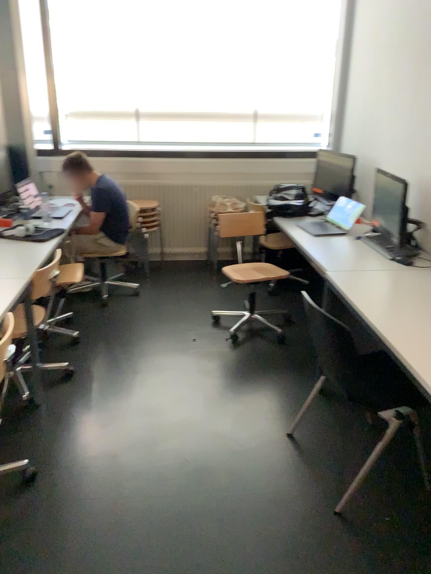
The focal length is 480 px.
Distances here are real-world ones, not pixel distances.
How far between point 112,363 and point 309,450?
1.37 meters

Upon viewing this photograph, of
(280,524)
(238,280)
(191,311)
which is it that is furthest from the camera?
(191,311)

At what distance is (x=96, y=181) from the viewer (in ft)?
12.2

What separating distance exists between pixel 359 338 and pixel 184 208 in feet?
8.26

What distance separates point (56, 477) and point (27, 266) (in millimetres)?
1049

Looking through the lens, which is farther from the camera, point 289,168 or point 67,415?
point 289,168

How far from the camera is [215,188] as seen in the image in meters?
4.78

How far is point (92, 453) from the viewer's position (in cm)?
226

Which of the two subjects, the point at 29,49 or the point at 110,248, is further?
the point at 29,49

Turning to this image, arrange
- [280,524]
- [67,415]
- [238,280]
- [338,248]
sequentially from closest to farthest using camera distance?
[280,524] < [67,415] < [338,248] < [238,280]

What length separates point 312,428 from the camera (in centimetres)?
245

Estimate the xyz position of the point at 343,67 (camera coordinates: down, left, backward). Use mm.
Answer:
(-1939, -1169, -4340)

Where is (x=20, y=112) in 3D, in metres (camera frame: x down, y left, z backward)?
(-1.46, 1.68, -4.14)

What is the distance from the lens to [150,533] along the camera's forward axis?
1.85 meters

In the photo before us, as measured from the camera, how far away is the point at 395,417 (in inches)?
76.7

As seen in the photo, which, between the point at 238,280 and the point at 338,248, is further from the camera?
the point at 238,280

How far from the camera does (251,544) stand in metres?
1.82

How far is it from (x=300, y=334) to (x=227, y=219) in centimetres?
101

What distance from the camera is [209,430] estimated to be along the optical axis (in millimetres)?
2439

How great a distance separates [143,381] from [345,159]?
2.50m

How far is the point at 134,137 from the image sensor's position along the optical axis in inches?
193

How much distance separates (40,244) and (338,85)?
3142 mm

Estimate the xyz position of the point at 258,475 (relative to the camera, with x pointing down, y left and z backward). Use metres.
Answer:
(0.87, -0.20, -2.14)
